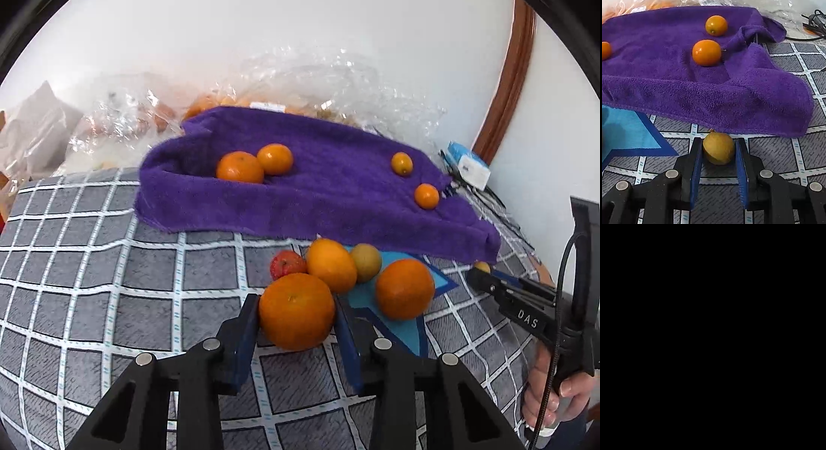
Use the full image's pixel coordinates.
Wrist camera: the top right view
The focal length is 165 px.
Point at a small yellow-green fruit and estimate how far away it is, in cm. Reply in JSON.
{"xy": [718, 148], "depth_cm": 10.6}
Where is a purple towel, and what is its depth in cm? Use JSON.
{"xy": [673, 85], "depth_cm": 12.4}
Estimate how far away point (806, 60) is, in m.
0.191
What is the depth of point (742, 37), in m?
0.182
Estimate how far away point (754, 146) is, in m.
0.125
